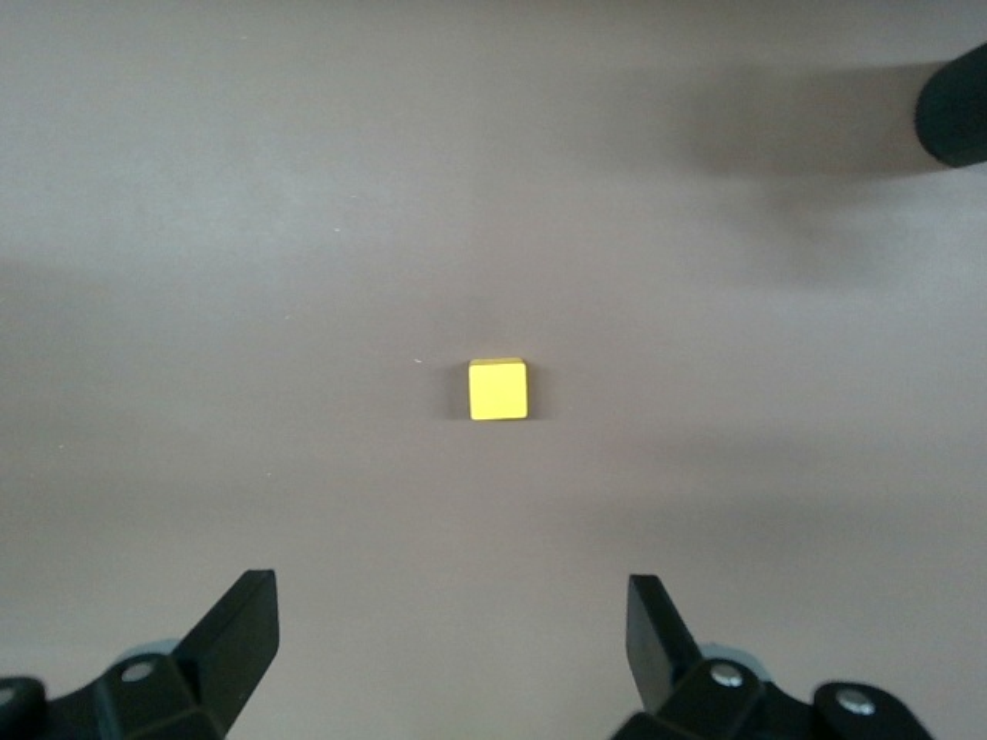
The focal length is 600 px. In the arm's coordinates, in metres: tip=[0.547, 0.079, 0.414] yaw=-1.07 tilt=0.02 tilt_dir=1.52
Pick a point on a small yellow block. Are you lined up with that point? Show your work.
Small yellow block: at (498, 381)
Where the gripper would land: (489, 397)
Gap right in the image ≈ 0.008 m
Gap up in the image ≈ 0.014 m
Image right, in the arm's axes = (cos(yaw), sin(yaw)) = (cos(-1.07), sin(-1.07)) = (0.480, -0.877)
Image up, in the arm's axes = (-sin(yaw), cos(yaw)) = (0.877, 0.480)
Move = gap right × image right + gap up × image up = 0.008 × (0.480, -0.877) + 0.014 × (0.877, 0.480) = (0.016, 0.000) m
New position = tip + move = (0.547, 0.079) + (0.016, 0.000) = (0.563, 0.079) m
Distance to move = √(0.016² + 0.000²) = 0.016 m
Lined up (within 0.02 m)? 0.016 < 0.02, so yes
